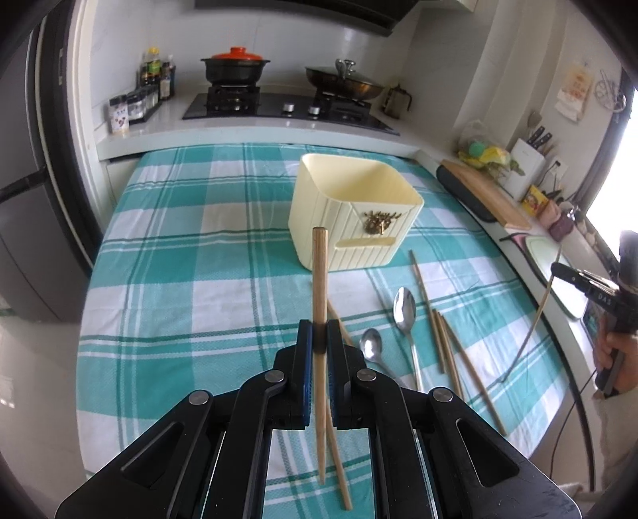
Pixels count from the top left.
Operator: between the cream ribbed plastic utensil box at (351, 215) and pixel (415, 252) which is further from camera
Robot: My answer is pixel (415, 252).
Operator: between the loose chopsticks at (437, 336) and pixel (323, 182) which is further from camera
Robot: My answer is pixel (323, 182).
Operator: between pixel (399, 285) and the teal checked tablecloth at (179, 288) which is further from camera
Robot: My answer is pixel (399, 285).
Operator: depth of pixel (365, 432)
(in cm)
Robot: It's 22.0 centimetres away.
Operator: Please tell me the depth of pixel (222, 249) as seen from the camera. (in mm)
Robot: The depth is 345 millimetres.
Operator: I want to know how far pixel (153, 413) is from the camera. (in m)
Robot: Around 0.179 metres.
